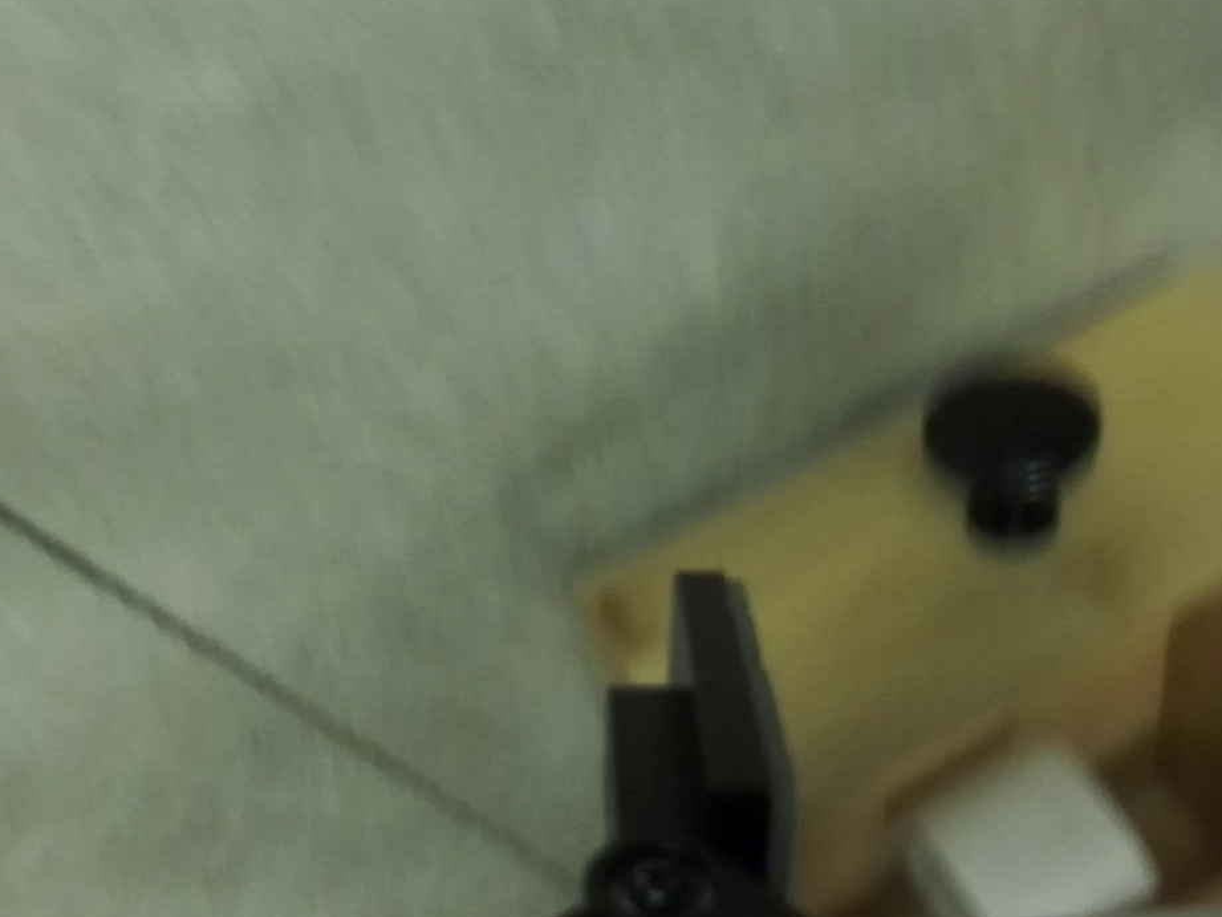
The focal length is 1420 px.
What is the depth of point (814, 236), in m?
0.265
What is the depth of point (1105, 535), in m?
0.259
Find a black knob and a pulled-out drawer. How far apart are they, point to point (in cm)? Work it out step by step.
Black knob: pixel (1015, 429), depth ≈ 24.9 cm
Pulled-out drawer: pixel (845, 569), depth ≈ 26.9 cm
Gap in the image plane ≈ 3.5 cm
Depth gap = 26.9 - 24.9 = 2.0 cm
Straight-line distance = √(gap in the image plane² + depth gap²) = √(3.5² + 2.0²) = 4.0 cm
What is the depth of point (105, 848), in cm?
28.9
